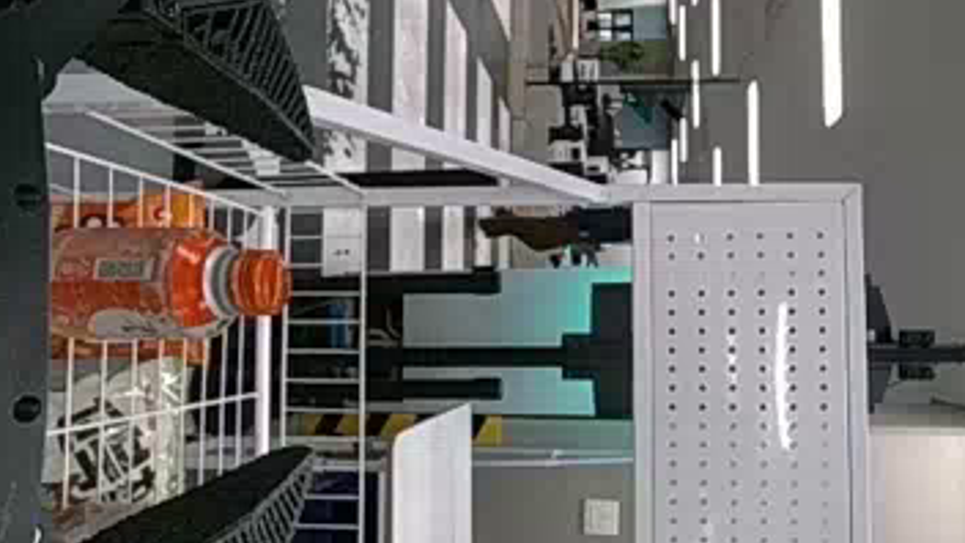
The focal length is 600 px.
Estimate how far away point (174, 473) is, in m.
0.565
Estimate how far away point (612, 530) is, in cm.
209.4
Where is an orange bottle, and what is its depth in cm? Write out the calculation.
Location: (143, 283)
Opposite edges: (171, 228), (171, 338)
Size in the image = 338 - 228 = 110 px
Physical size ≈ 6.0 cm
Distance from the camera = focal length × physical size / size in the image = 600 × 6.0 / 110 = 32.7 cm
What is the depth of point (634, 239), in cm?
51.4
